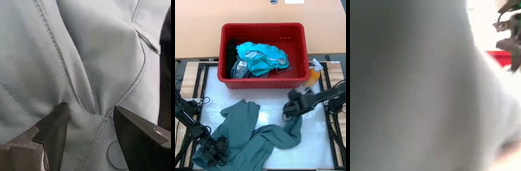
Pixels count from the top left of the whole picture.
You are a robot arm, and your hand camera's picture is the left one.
How far are the tips of the gripper jaws from the button located at column 116, row 154? I need it in inches. Number only. -> 1.3
